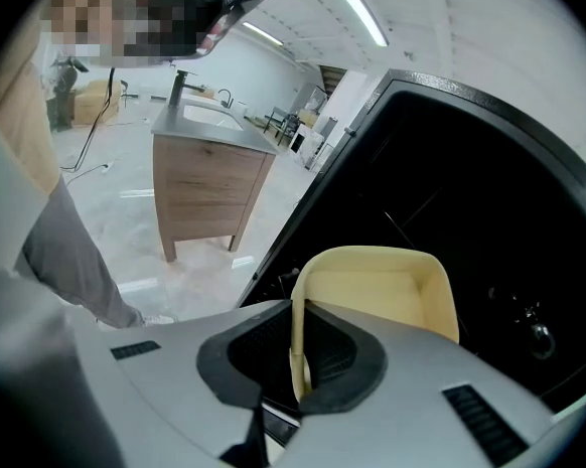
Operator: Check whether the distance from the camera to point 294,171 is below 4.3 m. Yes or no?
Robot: Yes.
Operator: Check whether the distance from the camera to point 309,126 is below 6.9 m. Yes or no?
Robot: Yes.
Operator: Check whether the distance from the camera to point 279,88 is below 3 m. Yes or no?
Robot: No.
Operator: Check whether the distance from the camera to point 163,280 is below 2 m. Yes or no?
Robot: Yes.
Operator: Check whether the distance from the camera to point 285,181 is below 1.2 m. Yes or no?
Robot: No.
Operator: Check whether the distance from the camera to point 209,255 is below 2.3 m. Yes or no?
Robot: Yes.
